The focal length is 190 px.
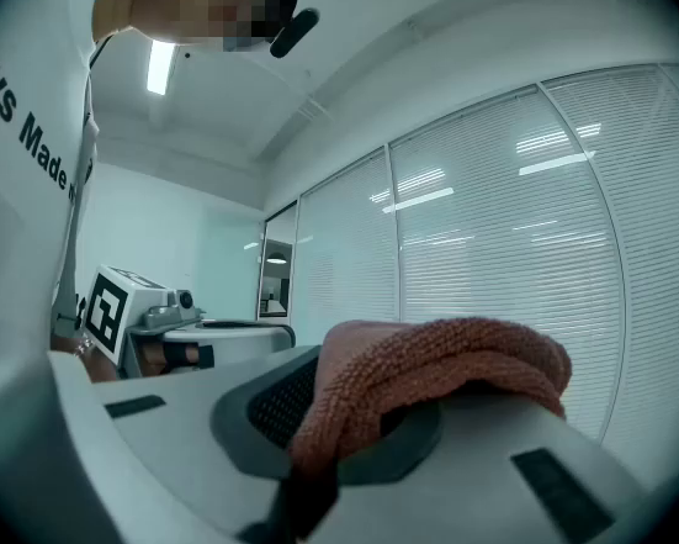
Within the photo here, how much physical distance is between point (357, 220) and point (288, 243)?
1.545 meters

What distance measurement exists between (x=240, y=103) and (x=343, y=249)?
2254 millimetres

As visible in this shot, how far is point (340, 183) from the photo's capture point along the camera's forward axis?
1494 mm

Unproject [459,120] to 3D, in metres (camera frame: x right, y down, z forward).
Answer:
(0.751, -0.911, 0.818)

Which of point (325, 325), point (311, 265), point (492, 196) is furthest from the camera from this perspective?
point (311, 265)

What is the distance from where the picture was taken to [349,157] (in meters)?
1.405

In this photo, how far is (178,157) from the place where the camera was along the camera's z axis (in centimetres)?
167.1

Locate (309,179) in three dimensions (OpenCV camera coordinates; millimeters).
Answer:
(-306, -960, 1776)

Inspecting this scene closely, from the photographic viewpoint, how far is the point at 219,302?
6.766 feet

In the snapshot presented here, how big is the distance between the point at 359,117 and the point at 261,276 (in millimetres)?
2202

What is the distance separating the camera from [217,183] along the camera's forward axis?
2051mm

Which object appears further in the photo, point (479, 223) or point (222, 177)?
point (222, 177)

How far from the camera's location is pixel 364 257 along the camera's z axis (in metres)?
1.233

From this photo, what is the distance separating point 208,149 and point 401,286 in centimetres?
295.1

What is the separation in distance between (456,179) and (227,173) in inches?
106.75

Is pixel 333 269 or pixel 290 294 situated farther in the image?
pixel 290 294

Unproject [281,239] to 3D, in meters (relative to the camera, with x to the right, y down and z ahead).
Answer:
(-0.846, -0.463, 2.608)

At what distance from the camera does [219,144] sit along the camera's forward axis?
2041mm

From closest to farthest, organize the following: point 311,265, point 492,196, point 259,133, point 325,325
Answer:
point 492,196, point 325,325, point 311,265, point 259,133

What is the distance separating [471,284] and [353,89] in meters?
2.197

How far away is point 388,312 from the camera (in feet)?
3.467

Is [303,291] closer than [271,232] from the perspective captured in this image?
Yes

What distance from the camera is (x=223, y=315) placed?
2.084 meters
